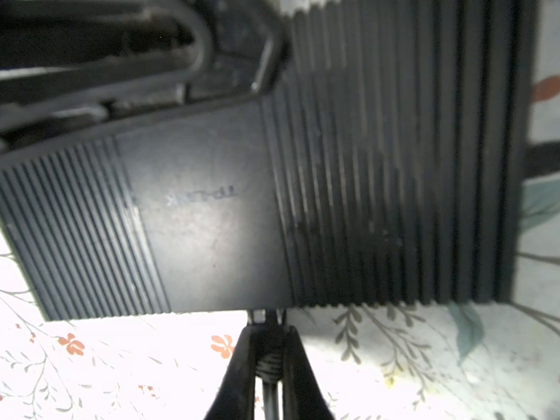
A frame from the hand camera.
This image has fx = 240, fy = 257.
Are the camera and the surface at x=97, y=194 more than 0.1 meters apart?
No
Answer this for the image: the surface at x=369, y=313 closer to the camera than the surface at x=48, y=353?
Yes
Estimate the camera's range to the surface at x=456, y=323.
About 0.089 meters
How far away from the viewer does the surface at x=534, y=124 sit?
About 0.068 meters
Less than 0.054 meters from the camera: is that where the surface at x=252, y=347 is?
No
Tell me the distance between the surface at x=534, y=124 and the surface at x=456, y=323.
About 0.065 meters
